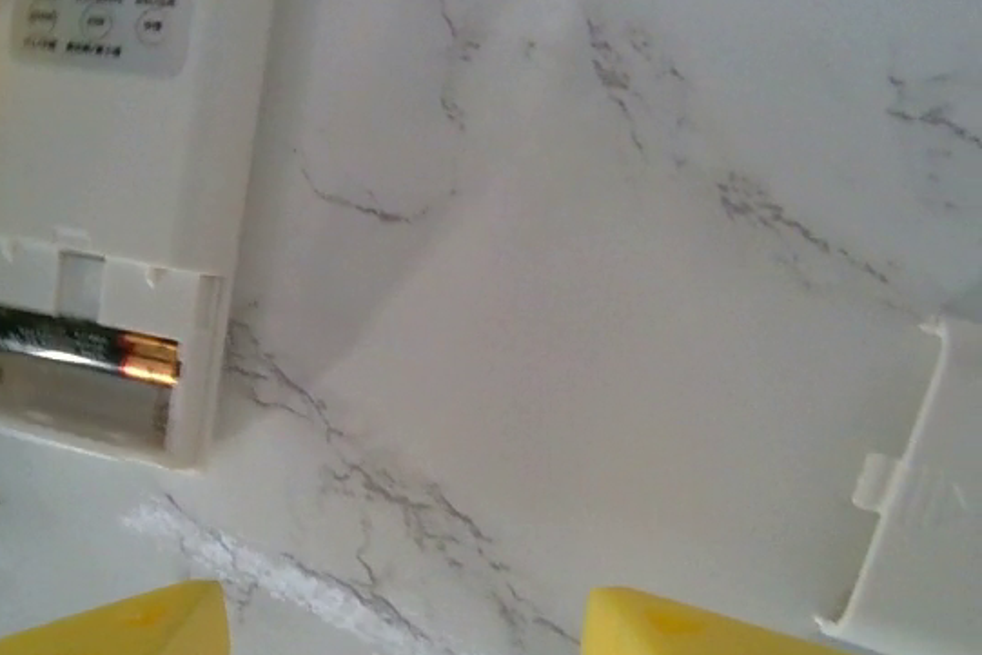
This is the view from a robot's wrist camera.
If the image is covered over from the bottom upward, is the white remote control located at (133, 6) hidden before the battery located at (137, 356)?
no
If the white remote control slid a bit leftward in the camera's view, would the room between it and the gripper become smaller or larger?
larger
In pixel coordinates where y counts downward from the top row, which of the battery located at (137, 356) or the white remote control has the larger y value?
the battery
Does the right side of the frame lie nearer to the battery located at (137, 356) than the left side does?
no
